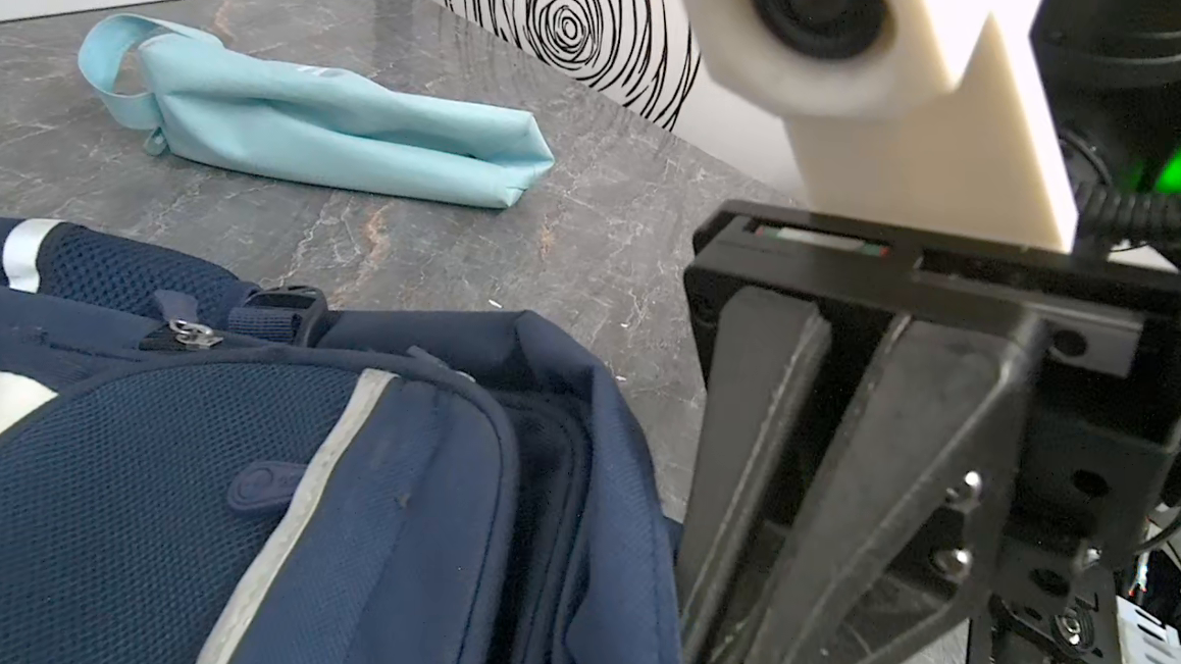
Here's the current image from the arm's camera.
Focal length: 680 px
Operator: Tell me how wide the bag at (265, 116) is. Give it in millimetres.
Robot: My estimate is 68 mm.
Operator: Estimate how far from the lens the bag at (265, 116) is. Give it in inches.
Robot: Its depth is about 15.9 in.
